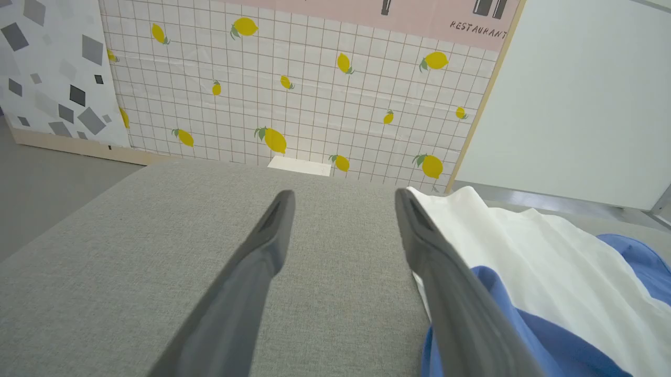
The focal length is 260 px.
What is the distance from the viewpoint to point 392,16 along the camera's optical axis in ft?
2.408

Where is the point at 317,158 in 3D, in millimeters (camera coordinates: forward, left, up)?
(975, 66, 78)

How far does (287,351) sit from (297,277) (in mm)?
68

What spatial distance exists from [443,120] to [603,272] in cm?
64.1

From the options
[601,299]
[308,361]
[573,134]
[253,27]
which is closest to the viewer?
[308,361]

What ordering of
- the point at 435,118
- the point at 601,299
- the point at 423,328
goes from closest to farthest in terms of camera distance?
the point at 423,328 → the point at 601,299 → the point at 435,118

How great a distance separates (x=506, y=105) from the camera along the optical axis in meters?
0.993

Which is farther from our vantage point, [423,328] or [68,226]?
[68,226]

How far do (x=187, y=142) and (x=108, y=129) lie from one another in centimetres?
32.4

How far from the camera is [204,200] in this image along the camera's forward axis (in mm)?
347

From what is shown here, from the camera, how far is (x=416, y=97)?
0.840m

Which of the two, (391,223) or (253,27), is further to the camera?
(253,27)

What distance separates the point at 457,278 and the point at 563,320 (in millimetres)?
265

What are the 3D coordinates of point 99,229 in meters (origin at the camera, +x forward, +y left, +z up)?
(0.284, 0.271, -0.058)

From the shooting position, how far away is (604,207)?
1196 millimetres

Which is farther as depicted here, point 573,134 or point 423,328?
point 573,134

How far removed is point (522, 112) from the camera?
1.001 meters

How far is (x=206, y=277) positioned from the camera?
24.3cm

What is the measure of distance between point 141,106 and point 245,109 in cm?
39.7

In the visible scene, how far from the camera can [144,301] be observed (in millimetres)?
215

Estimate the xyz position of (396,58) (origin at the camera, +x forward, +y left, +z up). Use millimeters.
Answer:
(787, -188, 373)

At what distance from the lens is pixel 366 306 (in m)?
0.236

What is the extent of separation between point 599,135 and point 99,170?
2.064m
